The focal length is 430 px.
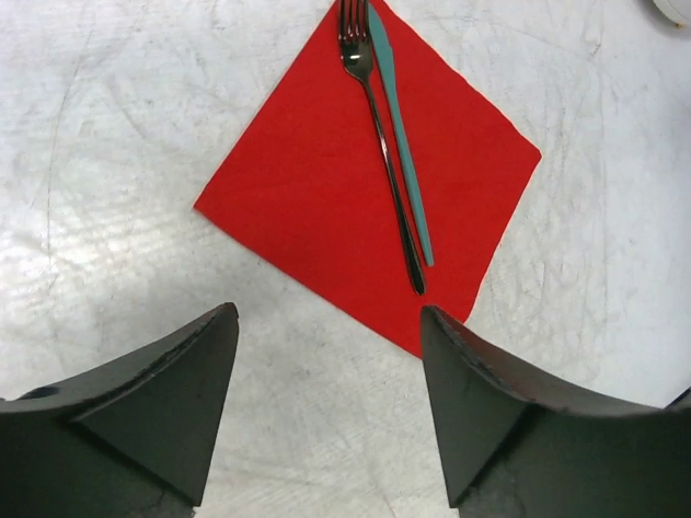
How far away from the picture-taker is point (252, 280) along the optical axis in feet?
0.839

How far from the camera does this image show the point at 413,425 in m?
0.300

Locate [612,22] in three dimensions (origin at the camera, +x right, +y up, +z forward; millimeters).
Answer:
(259, 229, 416)

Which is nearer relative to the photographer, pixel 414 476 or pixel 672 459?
pixel 672 459

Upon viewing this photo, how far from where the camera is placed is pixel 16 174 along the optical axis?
0.683 feet

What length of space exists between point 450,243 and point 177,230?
18.8 cm

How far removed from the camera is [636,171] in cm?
42.3

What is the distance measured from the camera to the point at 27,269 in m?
0.208

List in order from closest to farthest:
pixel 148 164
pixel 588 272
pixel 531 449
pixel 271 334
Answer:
1. pixel 531 449
2. pixel 148 164
3. pixel 271 334
4. pixel 588 272

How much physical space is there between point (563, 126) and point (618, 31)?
0.135 m

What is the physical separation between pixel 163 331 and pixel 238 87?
5.83 inches

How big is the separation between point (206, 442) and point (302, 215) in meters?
0.173

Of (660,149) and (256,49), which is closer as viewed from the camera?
(256,49)

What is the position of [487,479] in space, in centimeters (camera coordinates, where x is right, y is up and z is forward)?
(2.7, -4.1, 7.9)

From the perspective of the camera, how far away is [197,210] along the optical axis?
0.797ft

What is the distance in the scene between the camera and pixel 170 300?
0.236m

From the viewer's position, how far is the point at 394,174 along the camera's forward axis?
0.300 meters

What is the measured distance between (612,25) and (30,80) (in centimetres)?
48.3

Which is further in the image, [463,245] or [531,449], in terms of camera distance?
[463,245]

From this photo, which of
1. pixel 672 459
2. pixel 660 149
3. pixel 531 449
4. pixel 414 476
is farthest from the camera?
pixel 660 149

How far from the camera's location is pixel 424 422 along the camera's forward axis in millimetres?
304

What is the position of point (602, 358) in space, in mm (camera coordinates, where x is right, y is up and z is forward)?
(236, -91, 391)

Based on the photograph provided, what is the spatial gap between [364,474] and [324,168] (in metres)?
0.203
